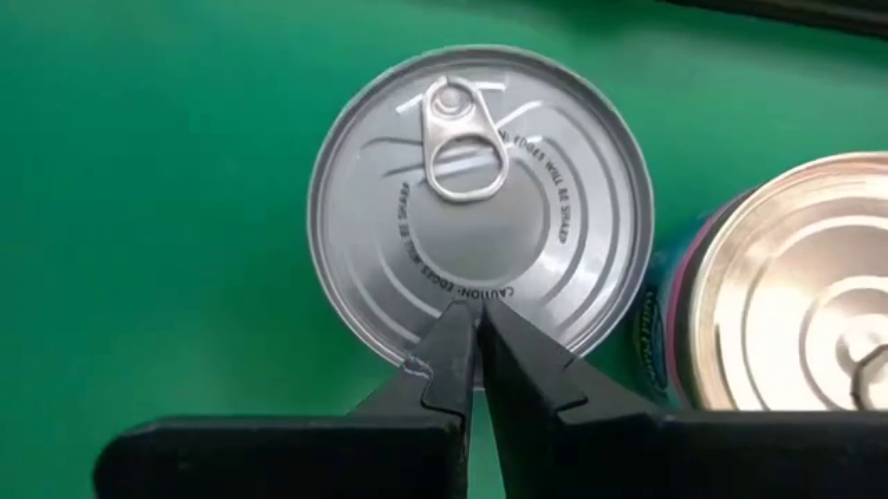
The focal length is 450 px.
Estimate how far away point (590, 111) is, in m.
0.12
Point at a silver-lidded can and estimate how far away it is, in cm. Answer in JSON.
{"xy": [482, 196], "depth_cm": 11.2}
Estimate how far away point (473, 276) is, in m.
0.11
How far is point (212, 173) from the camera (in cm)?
14.9
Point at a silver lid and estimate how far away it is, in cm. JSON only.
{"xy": [791, 289], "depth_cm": 10.1}
